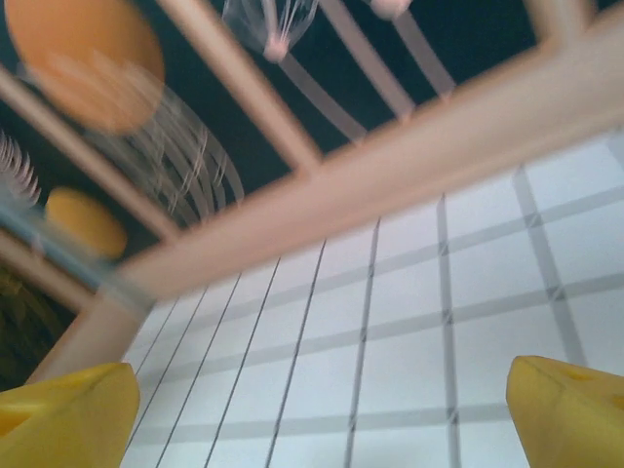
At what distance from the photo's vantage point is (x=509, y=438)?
0.286 metres

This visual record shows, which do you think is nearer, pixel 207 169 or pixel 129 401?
pixel 129 401

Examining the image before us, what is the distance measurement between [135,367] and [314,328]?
1.445 feet

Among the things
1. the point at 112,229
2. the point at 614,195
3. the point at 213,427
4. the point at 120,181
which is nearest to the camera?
the point at 614,195

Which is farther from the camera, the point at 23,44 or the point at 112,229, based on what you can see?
the point at 112,229

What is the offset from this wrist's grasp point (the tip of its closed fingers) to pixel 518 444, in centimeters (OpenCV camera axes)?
(15.0, 11.7, 18.7)

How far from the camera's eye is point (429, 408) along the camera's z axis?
1.113ft

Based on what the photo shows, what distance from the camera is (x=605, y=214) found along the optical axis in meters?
0.363

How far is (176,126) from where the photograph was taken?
0.602m

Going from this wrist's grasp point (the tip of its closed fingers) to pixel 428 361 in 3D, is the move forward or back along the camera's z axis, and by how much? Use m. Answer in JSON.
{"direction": "forward", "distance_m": 0.279}

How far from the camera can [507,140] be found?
48.7 cm

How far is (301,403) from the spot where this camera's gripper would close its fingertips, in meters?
0.370

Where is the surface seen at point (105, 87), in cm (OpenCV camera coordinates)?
(-31.4, -23.0, 58.1)

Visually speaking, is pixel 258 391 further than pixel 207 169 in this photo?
No

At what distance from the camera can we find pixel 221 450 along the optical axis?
0.454m

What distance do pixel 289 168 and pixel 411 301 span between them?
28.9cm

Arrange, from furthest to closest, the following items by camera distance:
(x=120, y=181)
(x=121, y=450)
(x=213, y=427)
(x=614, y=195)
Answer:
(x=120, y=181) → (x=213, y=427) → (x=614, y=195) → (x=121, y=450)

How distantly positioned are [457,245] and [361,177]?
189 millimetres

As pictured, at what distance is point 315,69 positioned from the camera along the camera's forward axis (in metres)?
0.496

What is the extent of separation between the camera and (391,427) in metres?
0.348

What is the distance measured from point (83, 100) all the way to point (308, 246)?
429 millimetres

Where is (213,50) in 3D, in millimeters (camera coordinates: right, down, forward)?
(-131, -249, 508)

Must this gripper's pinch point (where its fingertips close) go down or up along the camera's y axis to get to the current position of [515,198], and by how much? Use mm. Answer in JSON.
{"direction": "up", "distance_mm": 81}

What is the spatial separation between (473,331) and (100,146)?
25.52 inches

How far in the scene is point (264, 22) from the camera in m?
0.472

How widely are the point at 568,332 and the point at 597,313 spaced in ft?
0.088

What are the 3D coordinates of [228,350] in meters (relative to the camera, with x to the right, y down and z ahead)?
(-0.127, 0.172, 0.588)
